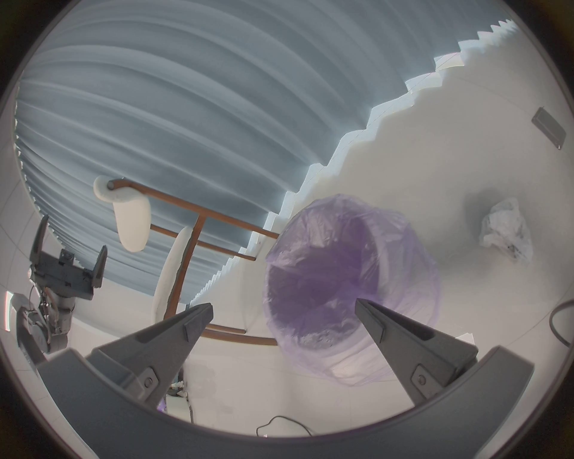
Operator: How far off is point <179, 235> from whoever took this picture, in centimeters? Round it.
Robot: 44 cm
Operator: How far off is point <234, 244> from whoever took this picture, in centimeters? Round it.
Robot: 102 cm
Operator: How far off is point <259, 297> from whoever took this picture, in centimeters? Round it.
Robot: 76 cm
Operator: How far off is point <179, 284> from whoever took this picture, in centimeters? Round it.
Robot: 43 cm
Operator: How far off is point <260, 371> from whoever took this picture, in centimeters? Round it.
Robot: 53 cm
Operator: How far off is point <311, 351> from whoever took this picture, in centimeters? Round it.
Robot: 16 cm
